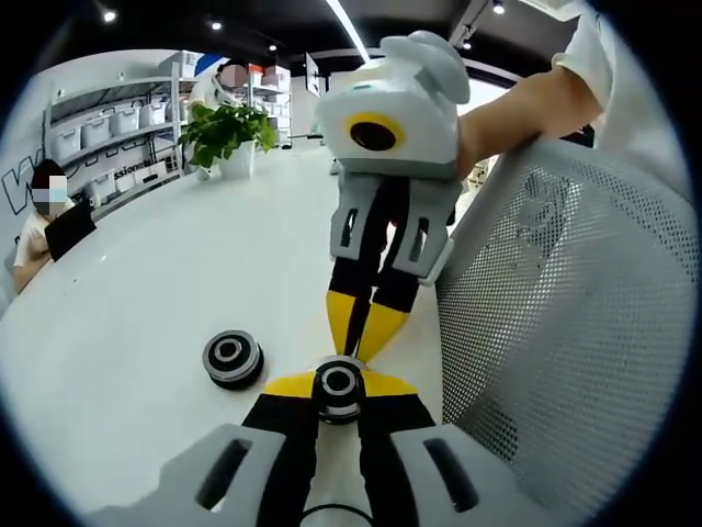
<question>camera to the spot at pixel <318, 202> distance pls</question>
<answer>Looks like 0.432m.</answer>
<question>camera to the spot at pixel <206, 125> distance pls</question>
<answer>Looks like 0.538m.</answer>
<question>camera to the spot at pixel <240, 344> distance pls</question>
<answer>Looks like 0.138m.</answer>
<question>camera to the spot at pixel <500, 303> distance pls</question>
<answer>Looks like 0.153m.</answer>
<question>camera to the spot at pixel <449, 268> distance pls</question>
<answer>Looks like 0.232m.</answer>
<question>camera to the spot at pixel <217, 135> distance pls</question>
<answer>Looks like 0.581m.</answer>
